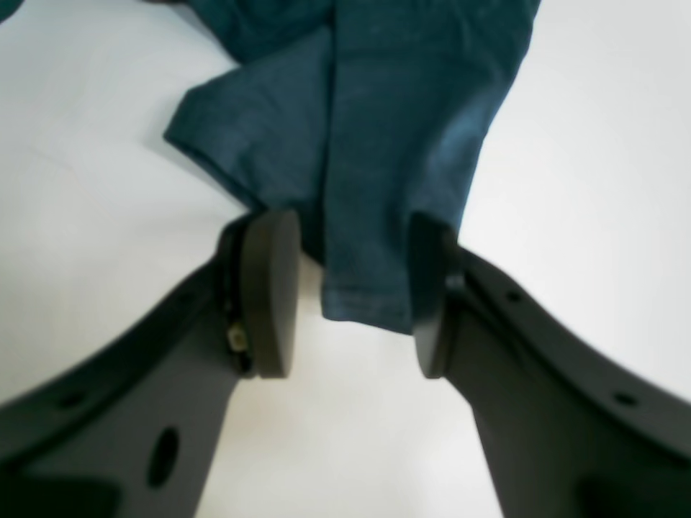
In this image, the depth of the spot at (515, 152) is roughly 19 cm.
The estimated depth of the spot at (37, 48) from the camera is 16 cm.
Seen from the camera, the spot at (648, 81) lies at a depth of 20 cm.
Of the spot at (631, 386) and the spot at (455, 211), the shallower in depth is the spot at (631, 386).
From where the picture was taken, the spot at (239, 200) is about 16 cm away.
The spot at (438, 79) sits 17 cm from the camera.
